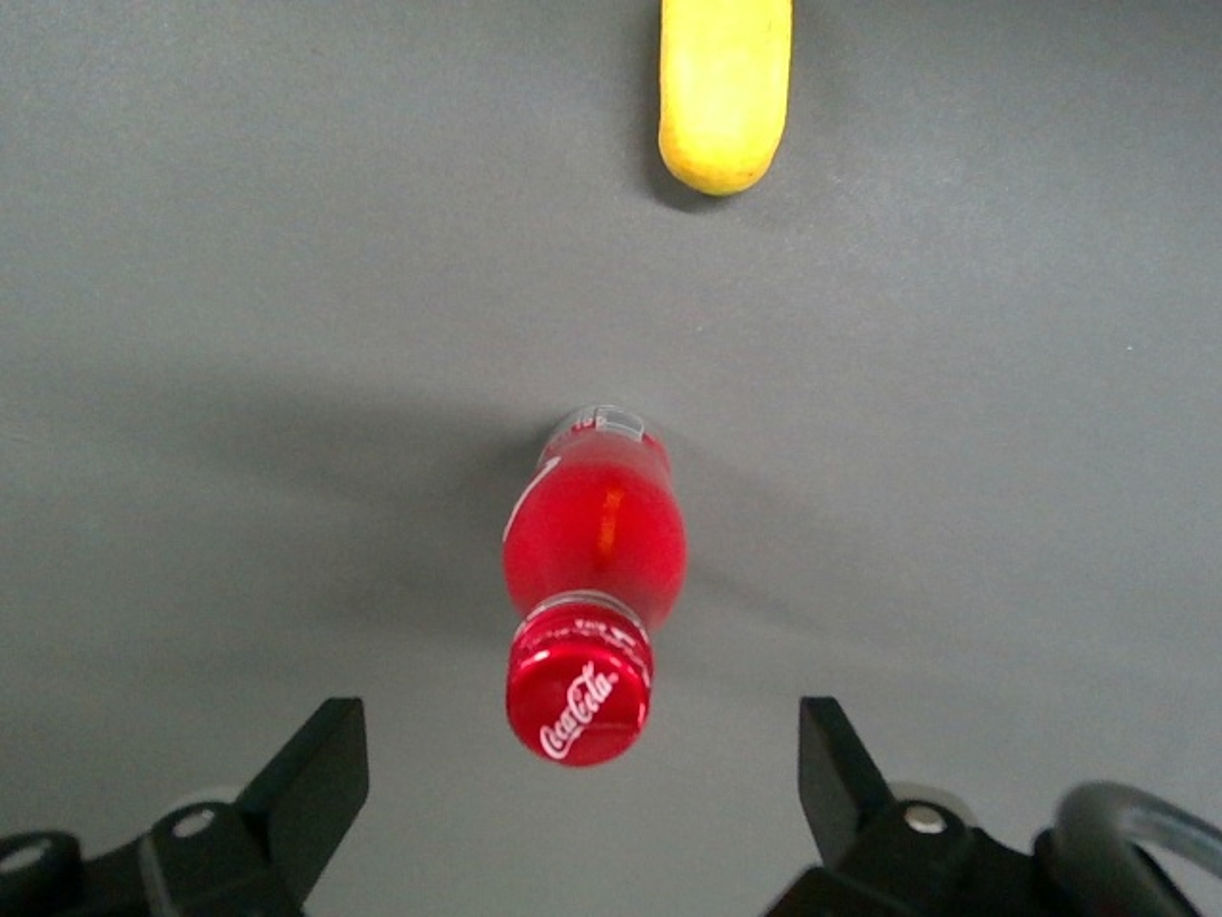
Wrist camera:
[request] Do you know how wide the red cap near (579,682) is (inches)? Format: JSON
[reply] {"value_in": 1.0}
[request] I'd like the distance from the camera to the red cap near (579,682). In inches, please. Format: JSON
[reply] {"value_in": 4.9}
